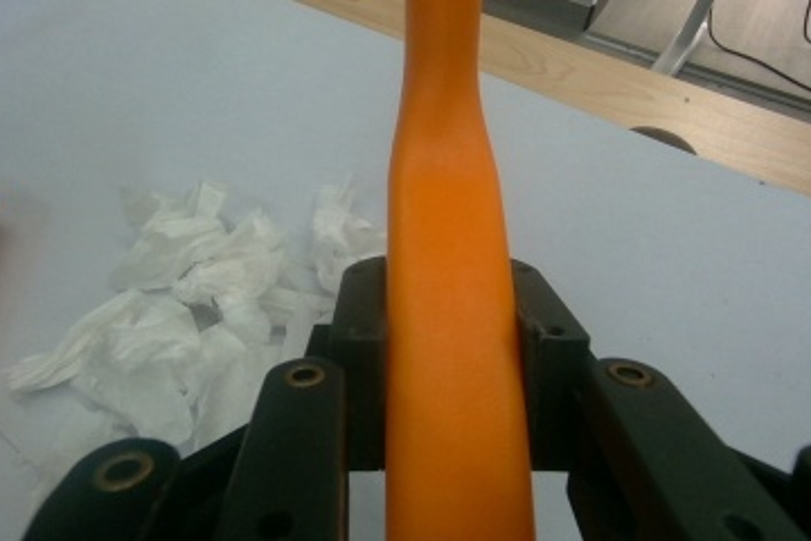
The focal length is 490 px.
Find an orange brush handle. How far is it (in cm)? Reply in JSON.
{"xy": [458, 454], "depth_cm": 7.3}
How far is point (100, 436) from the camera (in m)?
0.17
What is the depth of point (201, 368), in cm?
17.0
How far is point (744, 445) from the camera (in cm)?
17.9
